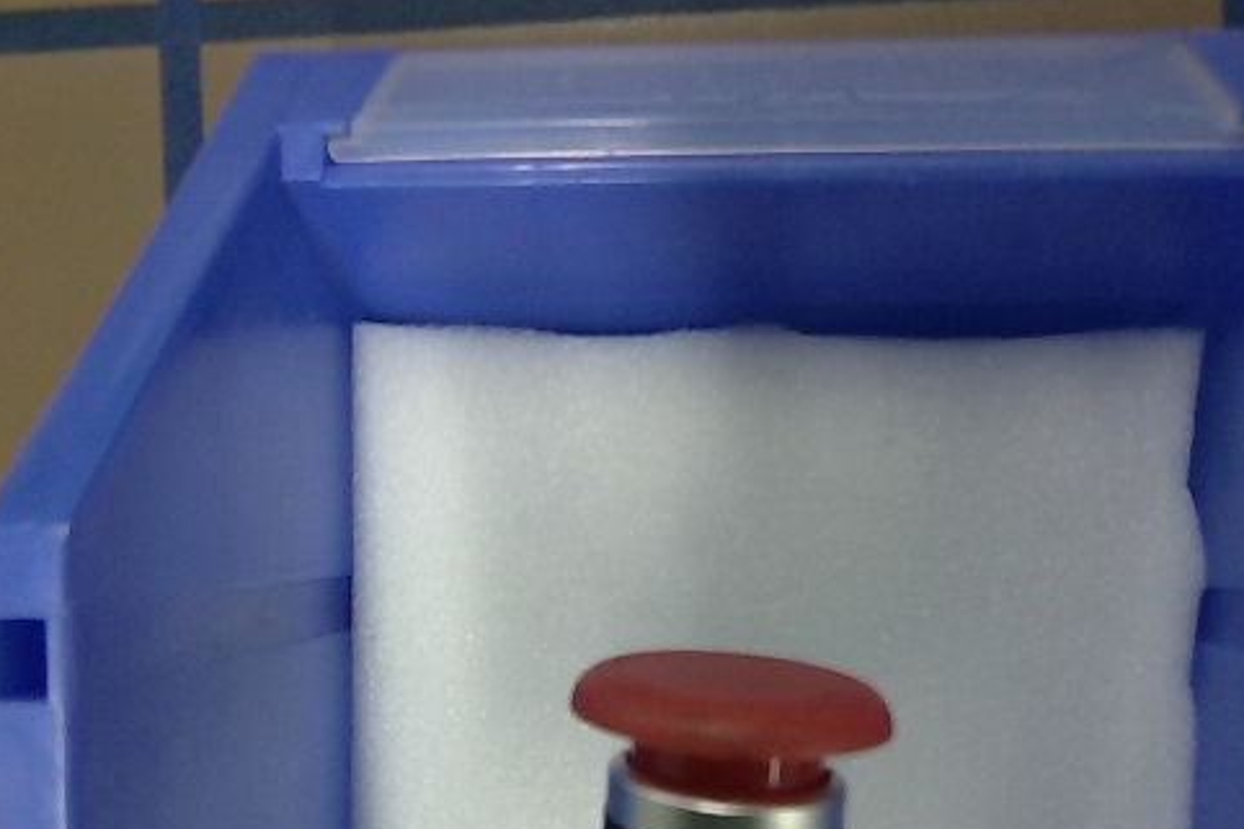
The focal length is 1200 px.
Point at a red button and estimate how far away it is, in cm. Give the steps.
Pixel: (721, 724)
Edges: (575, 709), (882, 743)
Apparent span = √((882 - 575)² + (743 - 709)²) = 309 px
Real span ≈ 4.0 cm
Depth = focal length · real span / apparent span = 1200 · 4.0 / 309 = 15.5 cm
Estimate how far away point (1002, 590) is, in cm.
24.9
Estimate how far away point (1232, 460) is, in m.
0.232
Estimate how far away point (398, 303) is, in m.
0.248
